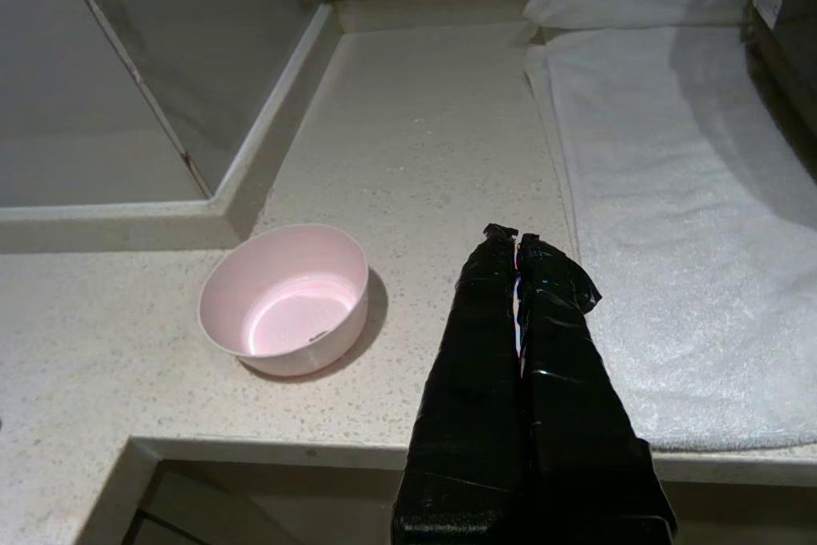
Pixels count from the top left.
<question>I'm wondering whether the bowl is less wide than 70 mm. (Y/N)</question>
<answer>N</answer>
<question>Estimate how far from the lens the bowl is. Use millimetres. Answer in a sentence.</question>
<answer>From the look of it, the bowl is 407 mm from the camera.</answer>
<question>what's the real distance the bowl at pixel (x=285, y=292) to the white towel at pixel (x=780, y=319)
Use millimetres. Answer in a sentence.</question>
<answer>The Euclidean distance from the bowl at pixel (x=285, y=292) to the white towel at pixel (x=780, y=319) measures 358 mm.</answer>
